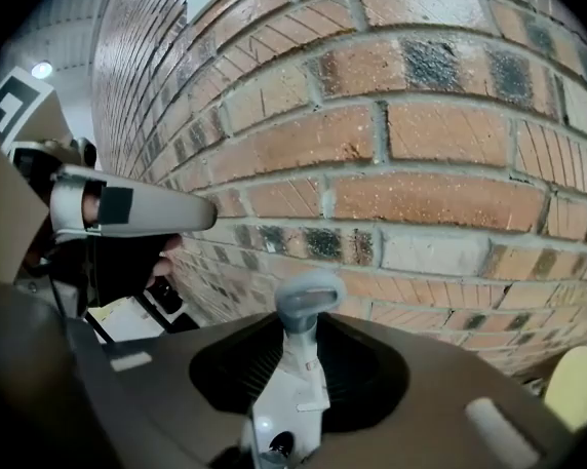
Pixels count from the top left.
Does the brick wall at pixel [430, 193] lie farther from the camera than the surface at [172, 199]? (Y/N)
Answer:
Y.
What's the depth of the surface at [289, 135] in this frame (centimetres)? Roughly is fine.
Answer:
15 cm.
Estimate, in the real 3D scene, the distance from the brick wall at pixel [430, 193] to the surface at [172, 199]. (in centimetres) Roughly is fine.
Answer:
20 cm.
